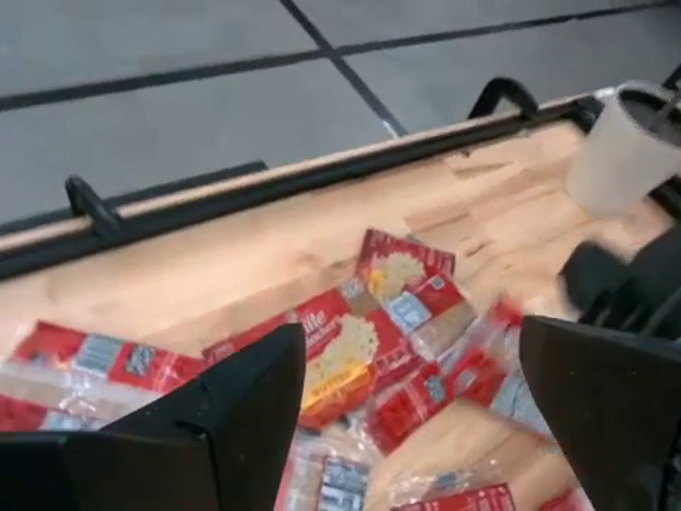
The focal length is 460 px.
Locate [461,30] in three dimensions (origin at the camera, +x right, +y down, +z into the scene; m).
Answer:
(0.668, -1.234, 2.483)

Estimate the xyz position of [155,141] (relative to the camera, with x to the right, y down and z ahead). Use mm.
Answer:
(-609, -377, 1554)

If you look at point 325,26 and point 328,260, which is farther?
point 325,26

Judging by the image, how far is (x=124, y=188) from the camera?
141.8cm

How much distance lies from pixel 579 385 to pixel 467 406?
359 mm

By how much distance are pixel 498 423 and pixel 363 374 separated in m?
0.132

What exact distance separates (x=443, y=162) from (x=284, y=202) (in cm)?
23.6

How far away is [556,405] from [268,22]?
7.617 feet

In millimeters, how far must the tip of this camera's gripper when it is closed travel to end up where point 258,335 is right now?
311

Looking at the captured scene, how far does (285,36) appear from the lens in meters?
2.072

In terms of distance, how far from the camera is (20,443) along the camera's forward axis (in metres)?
0.038

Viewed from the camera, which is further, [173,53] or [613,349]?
[173,53]

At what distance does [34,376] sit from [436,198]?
437mm

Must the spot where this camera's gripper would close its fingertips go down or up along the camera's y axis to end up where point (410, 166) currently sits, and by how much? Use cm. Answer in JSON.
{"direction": "up", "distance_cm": 13.4}

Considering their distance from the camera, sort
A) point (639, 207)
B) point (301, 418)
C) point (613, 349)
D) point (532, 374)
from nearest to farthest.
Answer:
point (613, 349) → point (532, 374) → point (301, 418) → point (639, 207)

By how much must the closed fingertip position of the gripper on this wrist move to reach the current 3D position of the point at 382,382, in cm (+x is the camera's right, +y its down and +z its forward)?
(2.0, 9.1, 28.9)

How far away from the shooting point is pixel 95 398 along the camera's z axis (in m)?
0.337

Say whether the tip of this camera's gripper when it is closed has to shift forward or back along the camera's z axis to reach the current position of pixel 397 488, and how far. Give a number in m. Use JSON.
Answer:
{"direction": "forward", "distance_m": 0.246}

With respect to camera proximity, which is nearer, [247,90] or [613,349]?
[613,349]

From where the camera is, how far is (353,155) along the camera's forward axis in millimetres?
552

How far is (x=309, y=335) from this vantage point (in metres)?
0.408

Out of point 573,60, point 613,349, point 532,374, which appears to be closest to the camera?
point 613,349

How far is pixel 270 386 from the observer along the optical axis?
85 millimetres

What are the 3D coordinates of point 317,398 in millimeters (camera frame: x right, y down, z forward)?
(-19, 117, 378)

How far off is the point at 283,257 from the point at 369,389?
0.154 meters

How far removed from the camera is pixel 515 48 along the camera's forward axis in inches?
99.29

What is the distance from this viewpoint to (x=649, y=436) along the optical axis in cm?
5.8
